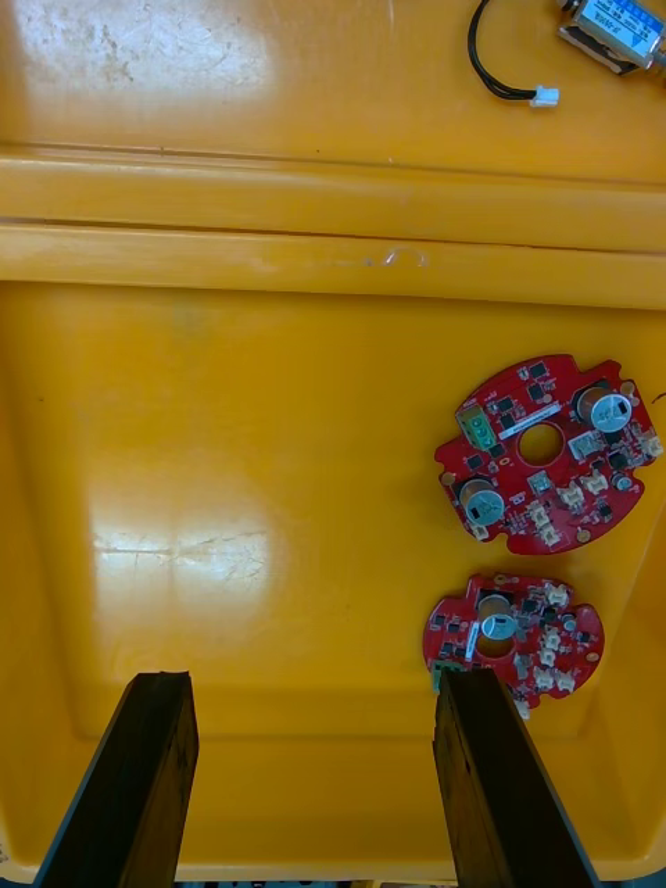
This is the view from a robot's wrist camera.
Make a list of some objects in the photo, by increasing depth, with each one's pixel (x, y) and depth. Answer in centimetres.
- yellow plastic bin: [260, 258]; 14.8 cm
- black cable: [505, 92]; 18.4 cm
- red circuit board: [569, 502]; 24.1 cm
- red circuit board: [555, 645]; 27.5 cm

